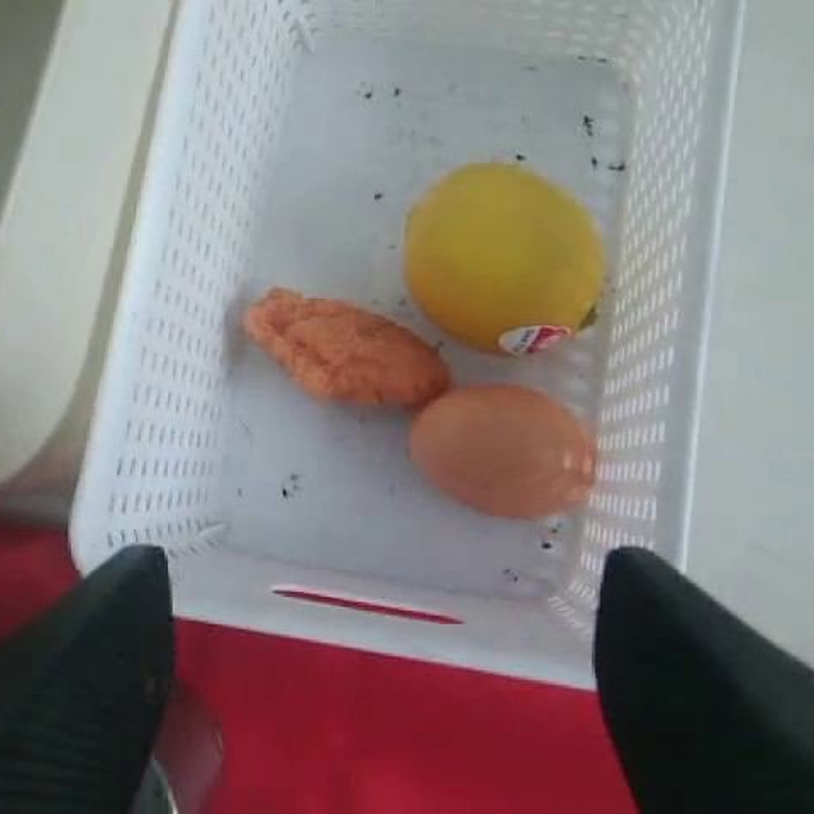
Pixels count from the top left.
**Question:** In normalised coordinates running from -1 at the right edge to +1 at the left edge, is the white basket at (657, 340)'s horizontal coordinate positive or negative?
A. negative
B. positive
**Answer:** A

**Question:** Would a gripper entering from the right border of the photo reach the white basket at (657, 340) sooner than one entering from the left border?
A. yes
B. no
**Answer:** A

